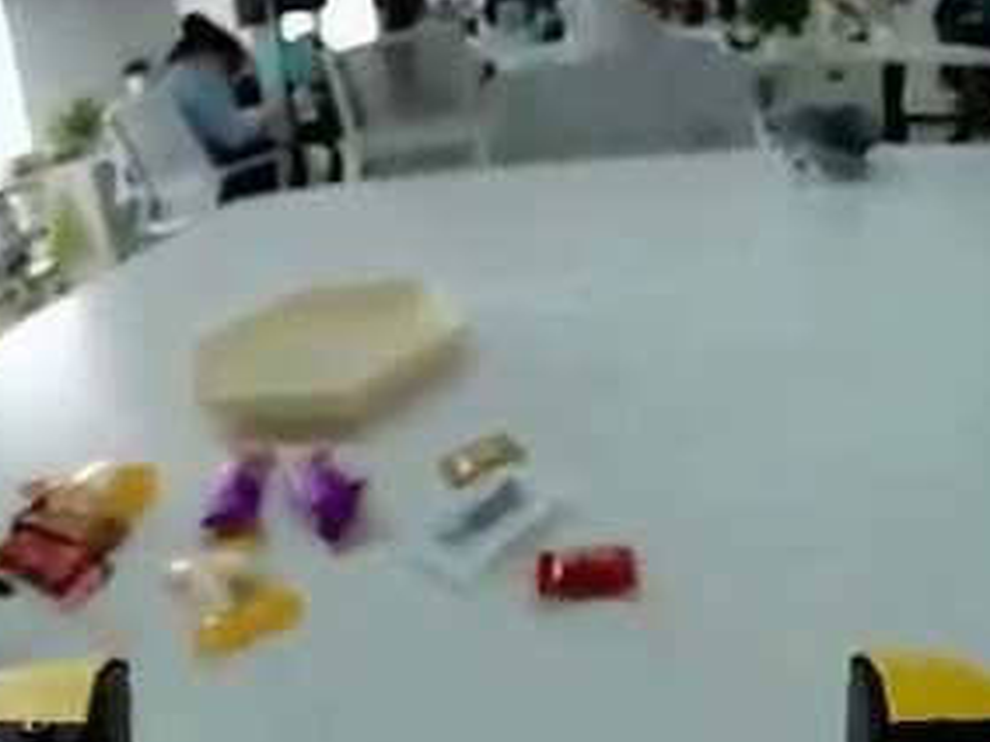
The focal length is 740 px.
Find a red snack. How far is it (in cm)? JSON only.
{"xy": [585, 575], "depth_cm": 30.0}
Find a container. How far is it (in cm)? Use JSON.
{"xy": [323, 355], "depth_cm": 56.8}
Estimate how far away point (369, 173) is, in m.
2.332
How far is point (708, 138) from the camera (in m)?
1.281
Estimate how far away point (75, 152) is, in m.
3.842
